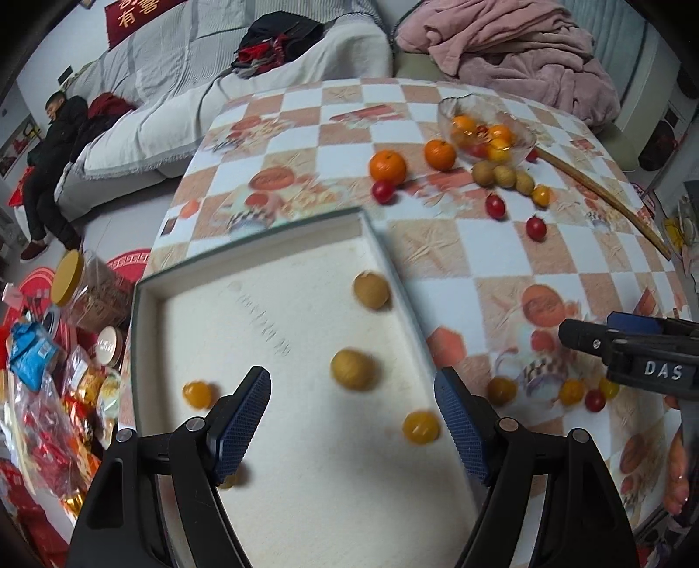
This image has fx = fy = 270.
Q1. How far into the scene is the surface at <193, 173>, counting from the camera? A rough figure will do. Use a full sentence.
A1. The image puts the surface at <193, 173> at a depth of 29 cm.

Q2. From the camera, how far is the surface at <321, 117>? A rough figure will do. Use a full sentence.
A2. The estimated depth of the surface at <321, 117> from the camera is 32 cm.

Q3. For this photo, is the surface at <444, 94> or the surface at <300, 299> closer to the camera? Use a full sentence.
A3. In the depth comparison of the surface at <444, 94> and the surface at <300, 299>, the closer one is the surface at <300, 299>.

